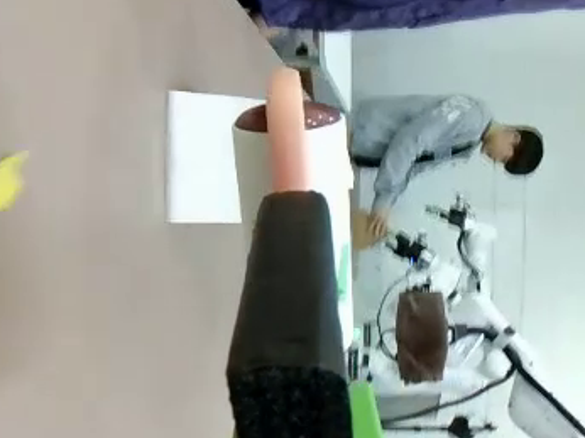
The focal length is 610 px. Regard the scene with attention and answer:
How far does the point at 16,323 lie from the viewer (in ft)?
0.876

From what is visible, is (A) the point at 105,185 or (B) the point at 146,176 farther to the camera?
(B) the point at 146,176

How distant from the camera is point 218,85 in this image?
58.4 centimetres

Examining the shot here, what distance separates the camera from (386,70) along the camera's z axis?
451.4cm

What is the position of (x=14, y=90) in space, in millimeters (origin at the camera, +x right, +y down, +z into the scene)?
(-131, -63, 266)

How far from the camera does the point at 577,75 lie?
13.144 feet

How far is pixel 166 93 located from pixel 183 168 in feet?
0.195

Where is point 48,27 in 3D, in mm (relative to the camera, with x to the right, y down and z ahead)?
(-127, -101, 292)

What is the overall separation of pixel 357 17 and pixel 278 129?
0.620 meters

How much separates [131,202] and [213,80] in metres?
0.206

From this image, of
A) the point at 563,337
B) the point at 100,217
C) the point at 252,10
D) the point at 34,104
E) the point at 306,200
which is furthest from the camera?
the point at 563,337

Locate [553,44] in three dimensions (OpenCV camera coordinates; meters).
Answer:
(1.863, -1.285, 4.022)

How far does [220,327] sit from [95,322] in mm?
249

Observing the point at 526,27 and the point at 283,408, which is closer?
the point at 283,408

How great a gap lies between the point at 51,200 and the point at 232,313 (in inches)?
13.79

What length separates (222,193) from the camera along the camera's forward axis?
1.594 feet

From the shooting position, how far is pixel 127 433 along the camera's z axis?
37.9 centimetres

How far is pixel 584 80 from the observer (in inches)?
156.93

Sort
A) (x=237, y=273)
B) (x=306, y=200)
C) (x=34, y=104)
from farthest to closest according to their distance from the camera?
1. (x=237, y=273)
2. (x=34, y=104)
3. (x=306, y=200)

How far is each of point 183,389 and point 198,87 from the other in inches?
10.18

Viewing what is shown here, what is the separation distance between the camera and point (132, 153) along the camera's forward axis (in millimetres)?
399

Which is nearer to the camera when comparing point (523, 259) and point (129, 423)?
point (129, 423)

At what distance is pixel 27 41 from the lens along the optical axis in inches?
10.85
